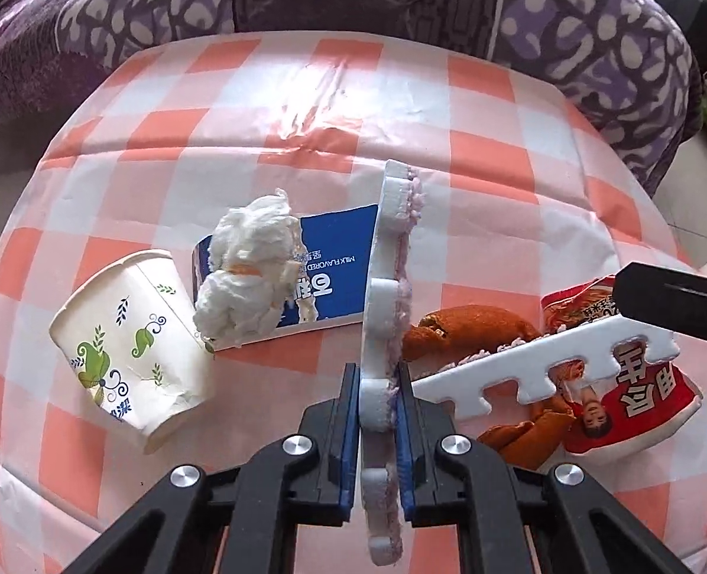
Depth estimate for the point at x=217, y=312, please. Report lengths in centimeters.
13.0 centimeters.

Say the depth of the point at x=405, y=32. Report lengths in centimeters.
Roughly 28.8 centimeters from the viewpoint.

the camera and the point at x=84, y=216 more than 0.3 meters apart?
No.

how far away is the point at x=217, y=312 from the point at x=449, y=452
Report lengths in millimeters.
roughly 95 millimeters

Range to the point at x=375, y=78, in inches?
Looks like 9.6 inches.

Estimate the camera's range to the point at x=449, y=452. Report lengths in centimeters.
Somewhere near 7.5 centimeters.

